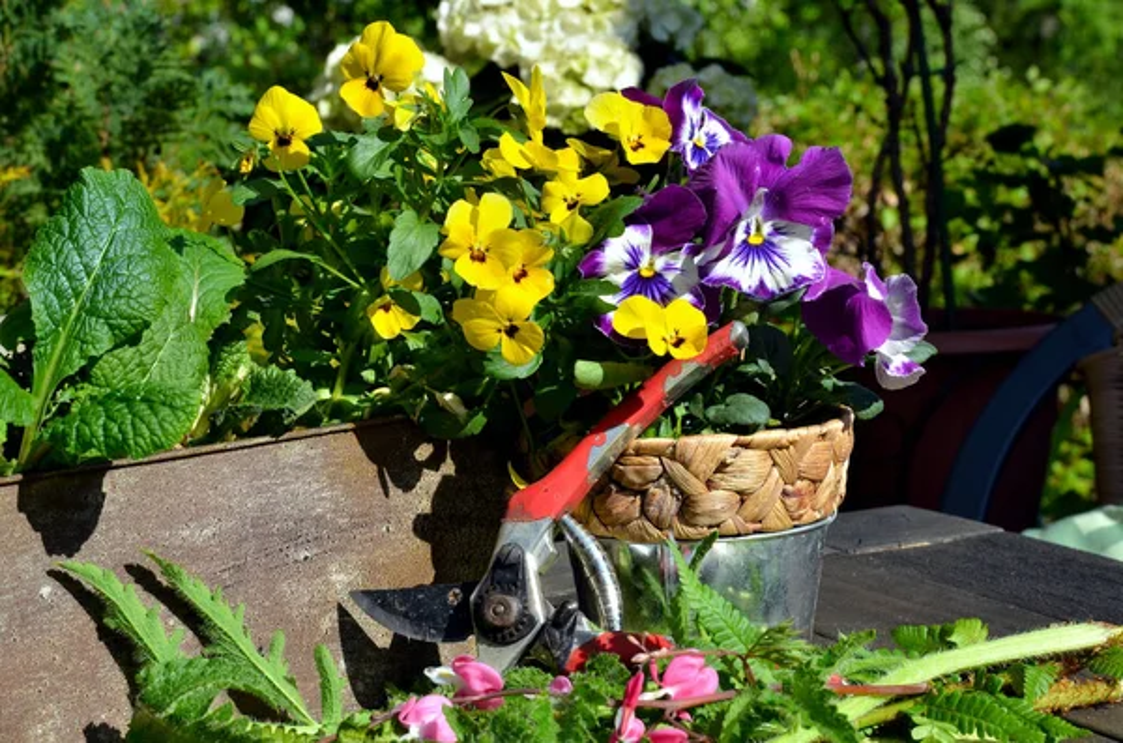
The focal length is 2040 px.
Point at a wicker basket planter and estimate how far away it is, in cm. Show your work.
Position in the image: (723, 483)
Edges: (577, 509), (848, 461)
Span in pixels = sqrt((848 - 577)^2 + (509 - 461)^2) = 275 px
Physical span: about 11.8 cm
Distance = focal length * physical span / span in pixels = 2040 * 11.8 / 275 = 87.5 cm
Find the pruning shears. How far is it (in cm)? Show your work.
Position in the image: (532, 543)
Edges: (457, 641), (738, 322)
Span in pixels = sqrt((738 - 457)^2 + (641 - 322)^2) = 425 px
Physical span: about 17.6 cm
Distance = focal length * physical span / span in pixels = 2040 * 17.6 / 425 = 84.5 cm
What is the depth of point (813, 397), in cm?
92.3
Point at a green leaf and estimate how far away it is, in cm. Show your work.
Position in the image: (92, 277)
Edges: (21, 465), (130, 176)
Span in pixels = sqrt((130 - 21)^2 + (465 - 176)^2) = 309 px
Physical span: about 12.4 cm
Distance = focal length * physical span / span in pixels = 2040 * 12.4 / 309 = 81.9 cm
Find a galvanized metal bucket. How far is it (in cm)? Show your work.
Position in the image: (727, 569)
Edges: (577, 586), (820, 569)
Span in pixels = sqrt((820 - 577)^2 + (586 - 569)^2) = 244 px
Physical span: about 10.7 cm
Distance = focal length * physical span / span in pixels = 2040 * 10.7 / 244 = 89.5 cm
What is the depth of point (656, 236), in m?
0.89
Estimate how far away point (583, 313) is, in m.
0.88
